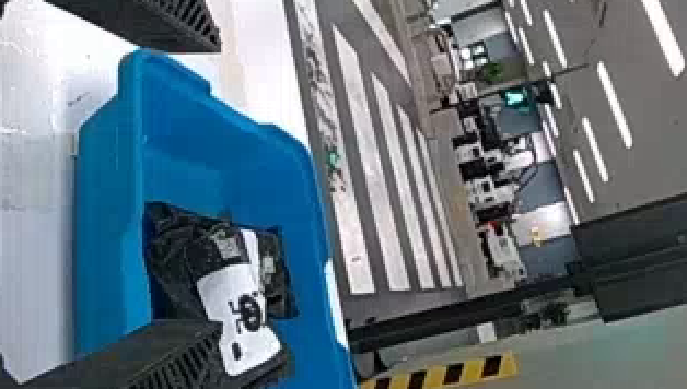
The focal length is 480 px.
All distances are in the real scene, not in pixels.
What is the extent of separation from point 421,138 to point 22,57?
633.1 cm

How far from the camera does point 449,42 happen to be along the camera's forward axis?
7.076 metres

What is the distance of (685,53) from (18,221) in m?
4.701

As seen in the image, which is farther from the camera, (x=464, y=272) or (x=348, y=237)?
(x=464, y=272)

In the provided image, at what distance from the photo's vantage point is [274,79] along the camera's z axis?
0.664 meters

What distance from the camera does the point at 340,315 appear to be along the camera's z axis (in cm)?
63.0

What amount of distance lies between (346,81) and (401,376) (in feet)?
7.659

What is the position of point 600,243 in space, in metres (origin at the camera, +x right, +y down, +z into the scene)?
(0.863, 0.166, 1.510)

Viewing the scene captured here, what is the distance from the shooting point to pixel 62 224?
0.998 ft

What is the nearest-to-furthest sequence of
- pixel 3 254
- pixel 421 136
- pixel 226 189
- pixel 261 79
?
pixel 3 254
pixel 226 189
pixel 261 79
pixel 421 136

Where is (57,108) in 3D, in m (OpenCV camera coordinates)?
(-0.184, -0.057, 0.328)

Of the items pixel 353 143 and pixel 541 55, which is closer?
pixel 353 143

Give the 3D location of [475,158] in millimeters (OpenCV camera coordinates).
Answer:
(2128, -579, 7417)

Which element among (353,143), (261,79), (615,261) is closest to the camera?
(261,79)

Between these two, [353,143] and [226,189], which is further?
[353,143]

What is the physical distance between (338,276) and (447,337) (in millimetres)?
2344

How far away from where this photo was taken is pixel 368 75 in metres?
4.602

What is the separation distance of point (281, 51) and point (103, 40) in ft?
1.169

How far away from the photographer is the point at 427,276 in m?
4.527

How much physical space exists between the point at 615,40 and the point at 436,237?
3076mm

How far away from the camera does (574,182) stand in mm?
6839

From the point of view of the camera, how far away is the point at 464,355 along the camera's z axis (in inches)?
94.47

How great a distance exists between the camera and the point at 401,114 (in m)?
5.554
